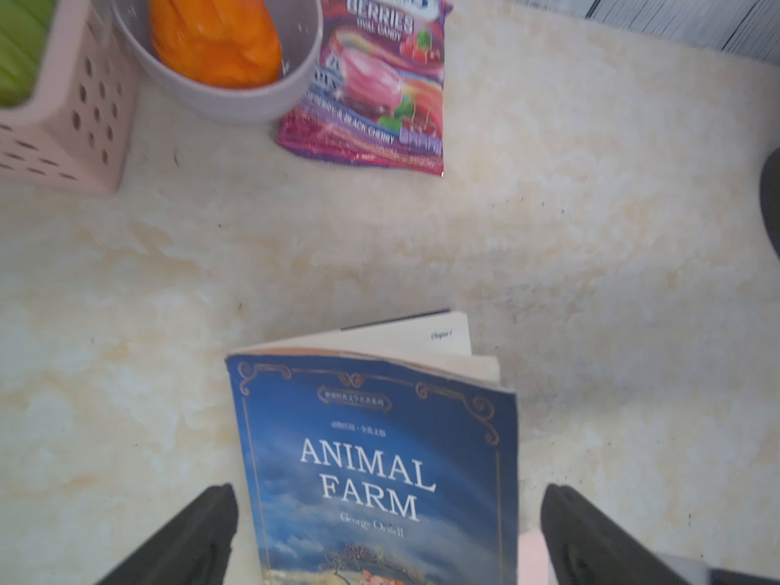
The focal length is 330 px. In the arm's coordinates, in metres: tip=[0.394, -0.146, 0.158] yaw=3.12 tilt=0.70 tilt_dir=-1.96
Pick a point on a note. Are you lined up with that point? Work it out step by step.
Note: pixel (530, 558)
Where the gripper would land if lowered vertically: (339, 444)
Gap right in the picture ≈ 0.169 m
Gap up in the picture ≈ -0.108 m
Picture right, in the arm's axes = (cos(yaw), sin(yaw)) = (cos(3.12), sin(3.12)) = (-1.000, 0.022)
Picture up, in the arm's axes = (-sin(yaw), cos(yaw)) = (-0.022, -1.000)
Move = gap right × picture right + gap up × picture up = 0.169 × (-1.000, 0.022) + (-0.108) × (-0.022, -1.000) = (-0.167, 0.112) m
Target = tip + move = (0.394, -0.146) + (-0.167, 0.112) = (0.227, -0.034) m
Distance to move = √((-0.167)² + 0.112²) = 0.201 m
Lined up (within 0.02 m)? 0.201 ≥ 0.02, so no
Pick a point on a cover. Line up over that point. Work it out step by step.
Cover: pixel (377, 472)
Where the gripper would land if lowered vertically: (339, 444)
Gap right in the picture ≈ 0.017 m
Gap up in the picture ≈ -0.013 m
Picture right, in the arm's axes = (cos(yaw), sin(yaw)) = (cos(3.12), sin(3.12)) = (-1.000, 0.022)
Picture up, in the arm's axes = (-sin(yaw), cos(yaw)) = (-0.022, -1.000)
Move = gap right × picture right + gap up × picture up = 0.017 × (-1.000, 0.022) + (-0.013) × (-0.022, -1.000) = (-0.017, 0.013) m
Target = tip + move = (0.394, -0.146) + (-0.017, 0.013) = (0.377, -0.133) m
Distance to move = √((-0.017)² + 0.013²) = 0.021 m
Already lined up (within 0.02 m)? 0.021 ≥ 0.02, so no
